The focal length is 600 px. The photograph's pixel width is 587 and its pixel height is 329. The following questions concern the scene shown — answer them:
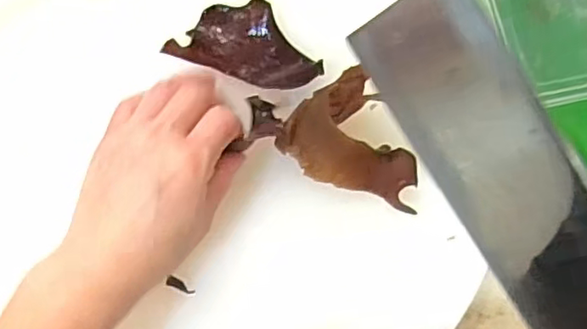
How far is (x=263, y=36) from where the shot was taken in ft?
1.257

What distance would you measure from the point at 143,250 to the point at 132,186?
0.107 feet

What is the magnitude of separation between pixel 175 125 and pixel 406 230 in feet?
0.499

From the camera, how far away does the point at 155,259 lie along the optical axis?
29.9cm

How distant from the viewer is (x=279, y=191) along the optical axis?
1.210 feet

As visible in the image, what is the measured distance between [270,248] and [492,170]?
0.492ft

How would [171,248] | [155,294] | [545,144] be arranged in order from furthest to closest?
[155,294], [171,248], [545,144]

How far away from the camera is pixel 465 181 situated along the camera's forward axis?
293 mm

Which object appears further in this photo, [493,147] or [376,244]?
[376,244]

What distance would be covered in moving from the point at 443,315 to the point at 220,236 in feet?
0.461

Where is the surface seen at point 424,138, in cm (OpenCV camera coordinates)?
(6.3, -1.3, 29.9)

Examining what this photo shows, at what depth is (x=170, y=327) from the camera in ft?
1.175

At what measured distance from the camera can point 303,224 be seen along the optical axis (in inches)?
14.66

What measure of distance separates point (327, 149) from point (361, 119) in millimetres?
33

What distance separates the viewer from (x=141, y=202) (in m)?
0.292

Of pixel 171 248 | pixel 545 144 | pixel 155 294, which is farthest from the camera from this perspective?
pixel 155 294

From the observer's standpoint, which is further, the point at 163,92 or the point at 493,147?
the point at 163,92

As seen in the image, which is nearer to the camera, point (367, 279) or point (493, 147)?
point (493, 147)

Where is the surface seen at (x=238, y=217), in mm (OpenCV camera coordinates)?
(-34, 33, 367)

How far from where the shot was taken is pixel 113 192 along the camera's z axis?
11.73 inches

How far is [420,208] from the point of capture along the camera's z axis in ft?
1.187

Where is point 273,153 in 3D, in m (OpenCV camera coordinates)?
(-0.013, -0.007, 0.364)
